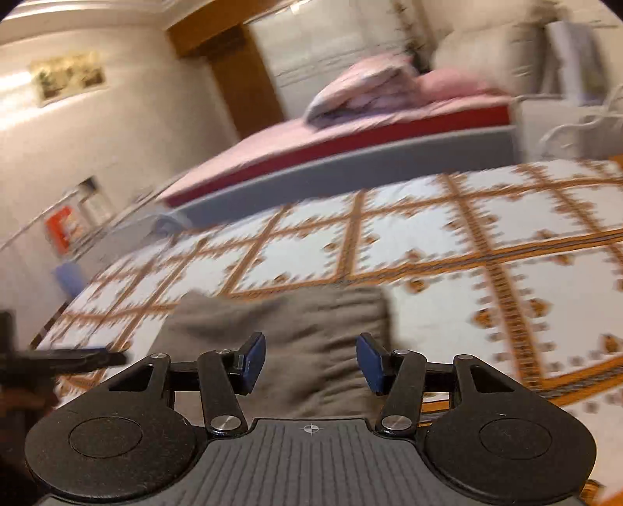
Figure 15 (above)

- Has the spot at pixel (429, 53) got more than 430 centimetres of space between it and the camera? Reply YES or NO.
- NO
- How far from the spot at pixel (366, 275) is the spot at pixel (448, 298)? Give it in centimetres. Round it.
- 12 centimetres
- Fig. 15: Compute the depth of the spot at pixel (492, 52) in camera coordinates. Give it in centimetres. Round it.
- 87 centimetres
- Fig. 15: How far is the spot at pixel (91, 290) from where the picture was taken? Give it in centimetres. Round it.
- 75 centimetres
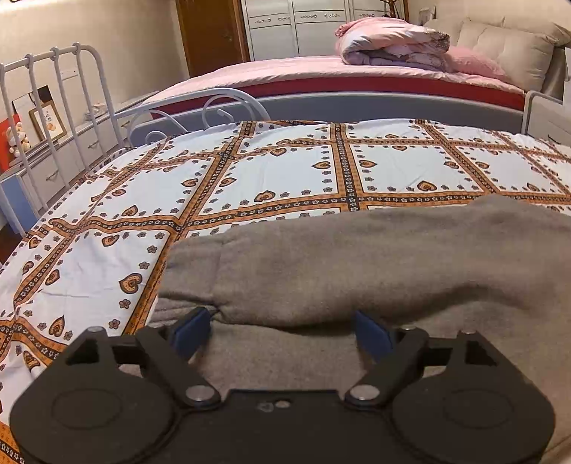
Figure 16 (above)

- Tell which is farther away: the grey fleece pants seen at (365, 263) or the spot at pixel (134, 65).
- the spot at pixel (134, 65)
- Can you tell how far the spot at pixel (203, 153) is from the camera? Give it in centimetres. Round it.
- 48 centimetres
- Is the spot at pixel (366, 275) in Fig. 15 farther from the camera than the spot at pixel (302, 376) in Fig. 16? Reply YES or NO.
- YES
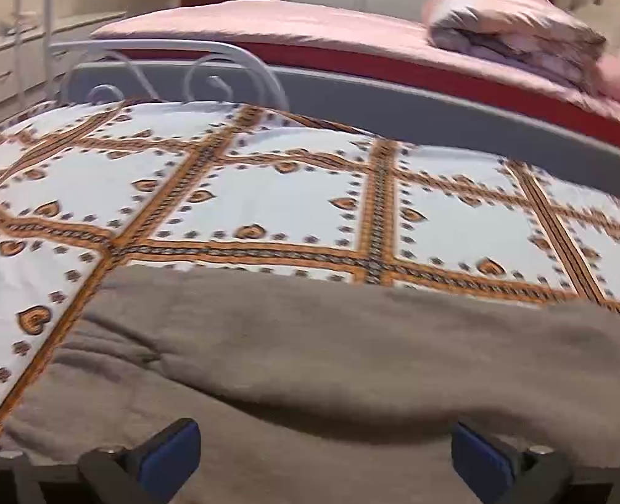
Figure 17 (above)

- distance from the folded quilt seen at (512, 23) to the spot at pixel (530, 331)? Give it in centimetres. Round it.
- 121 centimetres
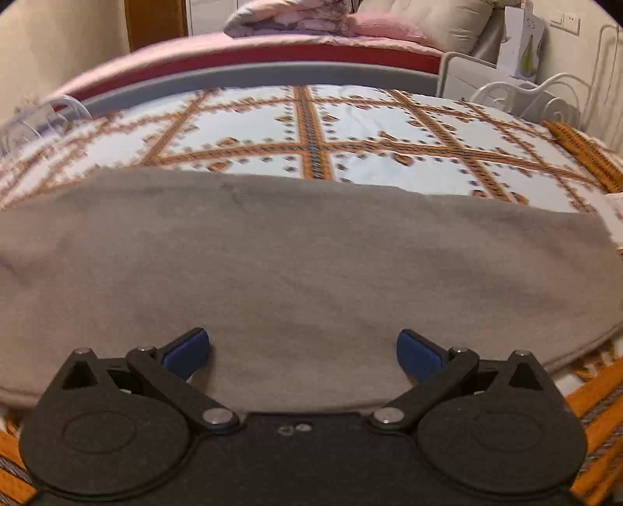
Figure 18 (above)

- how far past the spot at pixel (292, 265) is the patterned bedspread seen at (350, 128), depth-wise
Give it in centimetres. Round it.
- 16 centimetres
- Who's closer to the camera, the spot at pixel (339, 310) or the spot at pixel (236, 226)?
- the spot at pixel (339, 310)
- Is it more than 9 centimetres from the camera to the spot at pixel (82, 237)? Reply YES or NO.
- YES
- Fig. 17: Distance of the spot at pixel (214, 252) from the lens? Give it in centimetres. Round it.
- 34 centimetres
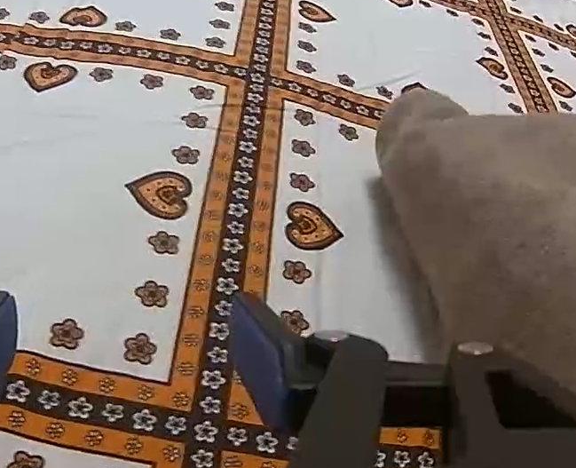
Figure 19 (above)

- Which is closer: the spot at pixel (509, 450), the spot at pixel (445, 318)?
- the spot at pixel (509, 450)
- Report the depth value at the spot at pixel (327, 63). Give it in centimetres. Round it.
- 38 centimetres
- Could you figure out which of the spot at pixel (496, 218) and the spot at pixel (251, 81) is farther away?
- the spot at pixel (251, 81)
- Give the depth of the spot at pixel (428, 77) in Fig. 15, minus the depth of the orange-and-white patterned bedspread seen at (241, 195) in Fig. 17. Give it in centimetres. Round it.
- 69 centimetres
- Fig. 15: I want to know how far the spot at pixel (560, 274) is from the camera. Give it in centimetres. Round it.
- 24 centimetres
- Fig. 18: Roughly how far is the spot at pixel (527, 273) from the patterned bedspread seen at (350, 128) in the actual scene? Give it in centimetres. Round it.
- 27 centimetres
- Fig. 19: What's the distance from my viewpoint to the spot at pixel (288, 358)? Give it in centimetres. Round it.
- 11 centimetres
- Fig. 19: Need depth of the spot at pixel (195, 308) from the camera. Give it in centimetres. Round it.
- 23 centimetres
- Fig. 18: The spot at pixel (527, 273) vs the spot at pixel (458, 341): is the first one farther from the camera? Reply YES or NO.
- YES
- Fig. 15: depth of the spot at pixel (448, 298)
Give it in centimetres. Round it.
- 29 centimetres
